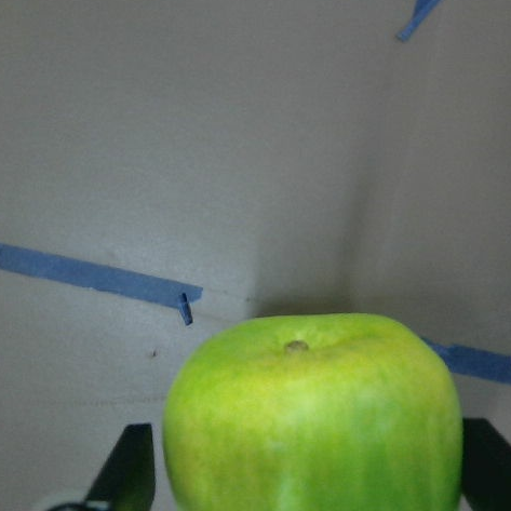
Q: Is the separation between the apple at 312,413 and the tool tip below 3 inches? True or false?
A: True.
